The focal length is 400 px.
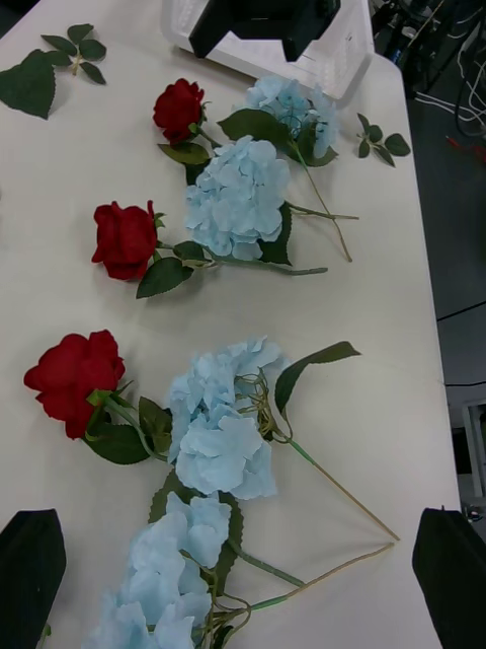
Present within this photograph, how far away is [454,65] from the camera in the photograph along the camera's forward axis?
10.482ft

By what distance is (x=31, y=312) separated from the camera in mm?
403

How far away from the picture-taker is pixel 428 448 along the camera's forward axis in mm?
476

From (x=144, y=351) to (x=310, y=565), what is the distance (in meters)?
0.27

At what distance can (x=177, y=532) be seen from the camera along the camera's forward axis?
281 mm

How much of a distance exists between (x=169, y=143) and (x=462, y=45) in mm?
3851

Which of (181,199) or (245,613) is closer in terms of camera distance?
(245,613)

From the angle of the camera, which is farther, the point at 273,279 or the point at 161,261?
the point at 273,279

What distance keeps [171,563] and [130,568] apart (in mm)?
40

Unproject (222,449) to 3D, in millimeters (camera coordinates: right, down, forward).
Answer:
(-14, 94, 298)

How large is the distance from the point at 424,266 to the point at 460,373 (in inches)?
48.11

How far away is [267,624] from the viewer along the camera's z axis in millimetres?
339

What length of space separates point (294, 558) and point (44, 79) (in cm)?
65.4

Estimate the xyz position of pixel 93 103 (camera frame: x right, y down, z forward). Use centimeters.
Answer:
(-21.6, -32.5, 57.8)

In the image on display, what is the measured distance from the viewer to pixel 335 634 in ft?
1.15

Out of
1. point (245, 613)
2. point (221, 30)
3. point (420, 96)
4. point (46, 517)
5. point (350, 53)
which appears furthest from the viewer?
point (420, 96)

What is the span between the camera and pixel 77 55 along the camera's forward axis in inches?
24.15

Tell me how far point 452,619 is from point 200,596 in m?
0.22

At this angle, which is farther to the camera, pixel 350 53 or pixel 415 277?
pixel 350 53

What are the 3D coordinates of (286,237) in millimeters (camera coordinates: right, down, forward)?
(54, -103, 473)

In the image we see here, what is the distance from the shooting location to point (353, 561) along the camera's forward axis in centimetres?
38.6

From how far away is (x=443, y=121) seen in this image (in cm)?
264.6

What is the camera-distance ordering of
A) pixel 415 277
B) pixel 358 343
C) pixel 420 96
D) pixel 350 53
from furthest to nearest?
1. pixel 420 96
2. pixel 350 53
3. pixel 415 277
4. pixel 358 343
